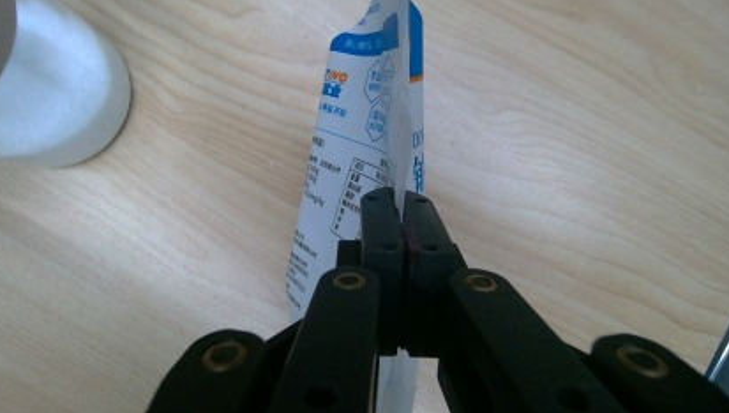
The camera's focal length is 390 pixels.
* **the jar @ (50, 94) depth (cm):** 15
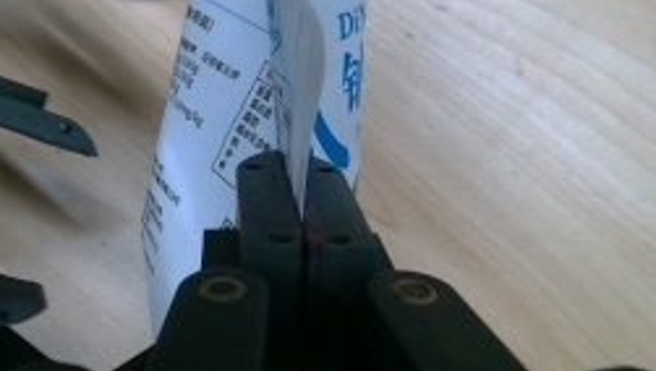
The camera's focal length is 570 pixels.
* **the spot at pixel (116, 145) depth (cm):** 22
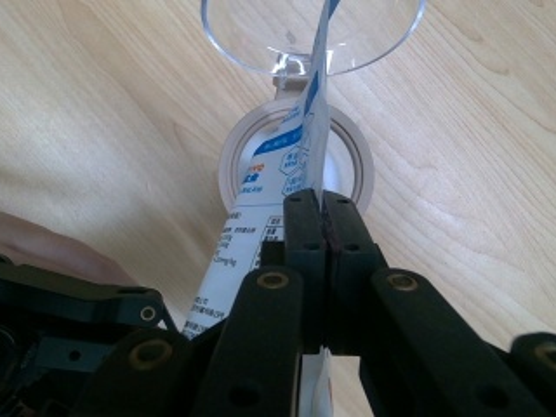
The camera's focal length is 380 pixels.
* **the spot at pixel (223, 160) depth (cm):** 19
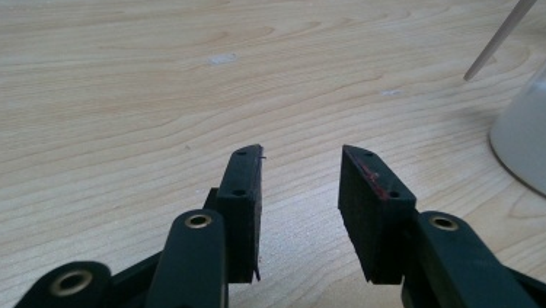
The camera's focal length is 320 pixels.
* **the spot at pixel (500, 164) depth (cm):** 19
